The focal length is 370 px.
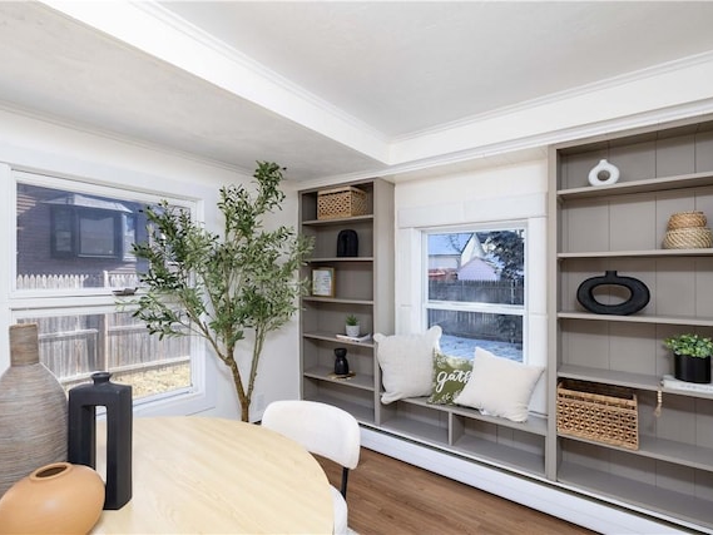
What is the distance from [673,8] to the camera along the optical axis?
140 cm

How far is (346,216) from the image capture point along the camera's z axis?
305cm

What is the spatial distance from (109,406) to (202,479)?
38 cm

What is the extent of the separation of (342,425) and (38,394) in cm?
104

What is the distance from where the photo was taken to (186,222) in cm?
231

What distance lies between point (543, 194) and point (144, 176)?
2.56 m

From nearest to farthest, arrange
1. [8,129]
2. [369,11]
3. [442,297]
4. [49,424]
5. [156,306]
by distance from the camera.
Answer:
[49,424]
[369,11]
[8,129]
[156,306]
[442,297]

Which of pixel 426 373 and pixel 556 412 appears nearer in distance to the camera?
pixel 556 412

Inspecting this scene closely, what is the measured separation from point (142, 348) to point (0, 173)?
123 centimetres

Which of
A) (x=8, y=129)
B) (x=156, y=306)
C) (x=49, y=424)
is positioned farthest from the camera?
(x=156, y=306)

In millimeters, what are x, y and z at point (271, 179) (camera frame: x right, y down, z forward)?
(-546, -563, 2360)

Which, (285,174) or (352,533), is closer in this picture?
(352,533)

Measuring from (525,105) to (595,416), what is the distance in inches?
71.0

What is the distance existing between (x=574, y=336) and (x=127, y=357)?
2.86m

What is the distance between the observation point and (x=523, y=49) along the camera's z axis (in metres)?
1.65

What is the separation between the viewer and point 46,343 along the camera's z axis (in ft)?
6.71

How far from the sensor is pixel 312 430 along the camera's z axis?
164 cm

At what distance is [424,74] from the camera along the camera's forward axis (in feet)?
6.08

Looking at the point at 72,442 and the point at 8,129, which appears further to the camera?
the point at 8,129

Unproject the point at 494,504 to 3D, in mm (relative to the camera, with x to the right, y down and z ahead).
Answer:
(832, 1429, 2227)

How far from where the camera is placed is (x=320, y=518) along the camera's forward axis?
97 centimetres

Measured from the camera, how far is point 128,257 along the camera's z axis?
7.79 ft

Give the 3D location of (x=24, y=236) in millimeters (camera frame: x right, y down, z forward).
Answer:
(-1758, -167, 1947)
